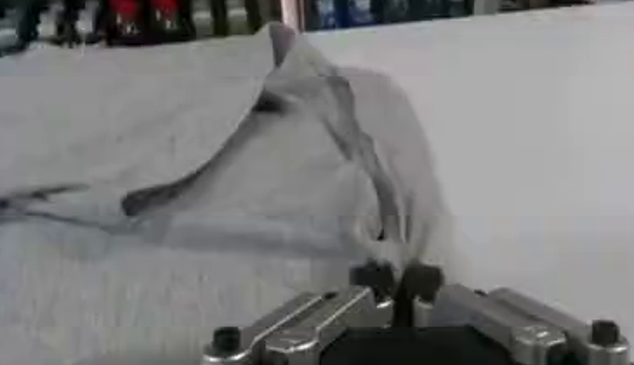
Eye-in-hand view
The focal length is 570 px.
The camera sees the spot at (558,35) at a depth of 425 millimetres.
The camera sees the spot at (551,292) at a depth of 217 millimetres.
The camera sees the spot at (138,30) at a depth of 1161 millimetres.
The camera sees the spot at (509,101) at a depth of 340 millimetres.
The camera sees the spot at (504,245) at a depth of 238 millimetres.
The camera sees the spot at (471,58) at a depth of 392 millimetres.
